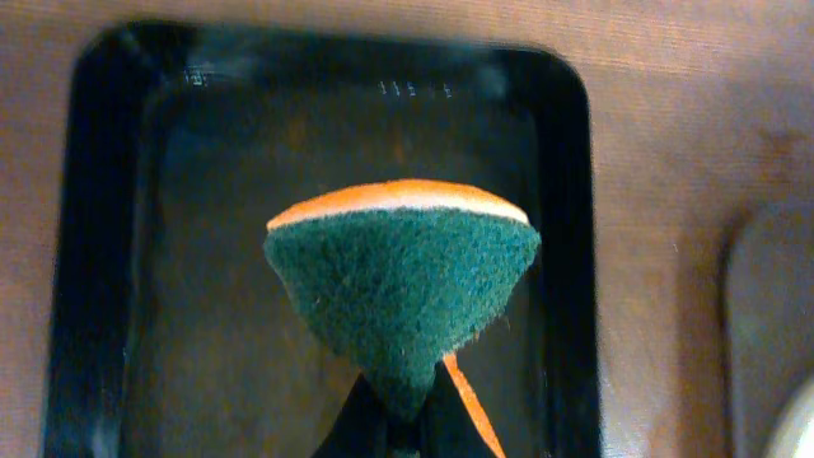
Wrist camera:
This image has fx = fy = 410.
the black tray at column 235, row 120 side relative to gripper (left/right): Left
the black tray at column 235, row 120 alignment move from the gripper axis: 2.9 in left and 1.4 in up
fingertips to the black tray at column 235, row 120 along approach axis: 4.4 in
